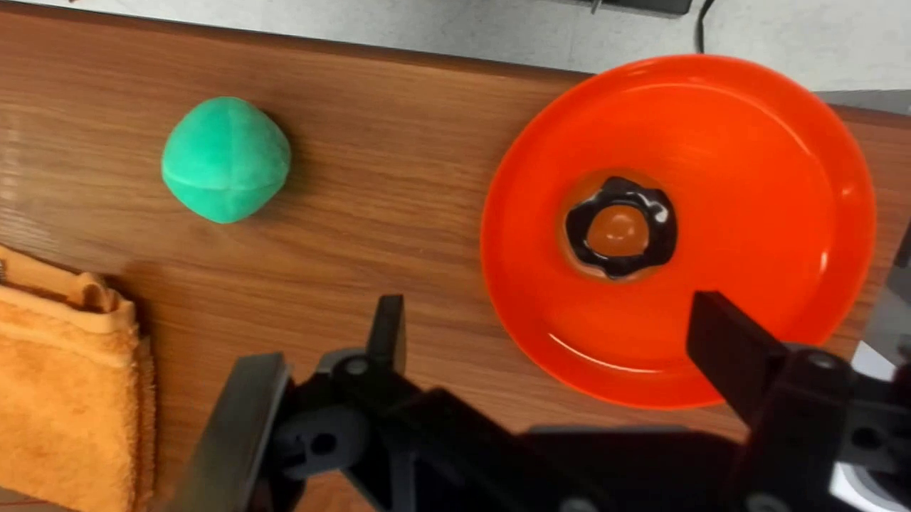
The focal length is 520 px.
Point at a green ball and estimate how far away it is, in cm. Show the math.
Position in the image: (227, 160)
Edges: (182, 203), (268, 117)
Apparent size = sqrt((268 - 182)^2 + (203 - 117)^2) = 122 px
Physical size ≈ 6.1 cm
Depth = focal length * physical size / apparent size = 520 * 6.1 / 122 = 26.0 cm
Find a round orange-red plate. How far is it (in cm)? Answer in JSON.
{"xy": [765, 221], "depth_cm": 26.5}
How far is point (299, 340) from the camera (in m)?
0.334
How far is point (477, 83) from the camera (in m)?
0.273
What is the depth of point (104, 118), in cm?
31.6
